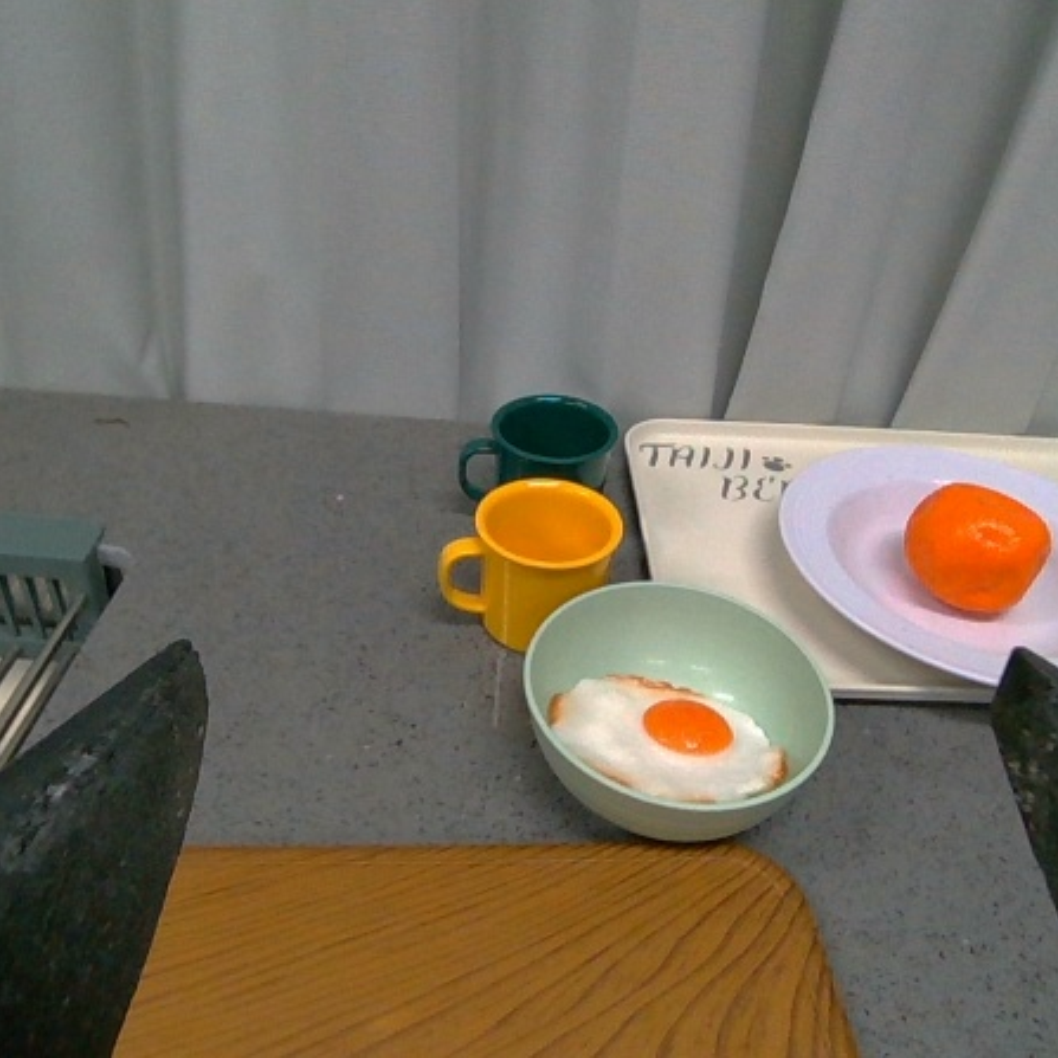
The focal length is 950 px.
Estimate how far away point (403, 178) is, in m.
0.612
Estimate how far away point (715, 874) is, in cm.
38.4
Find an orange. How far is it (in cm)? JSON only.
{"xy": [976, 547], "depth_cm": 51.0}
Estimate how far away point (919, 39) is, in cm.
54.4
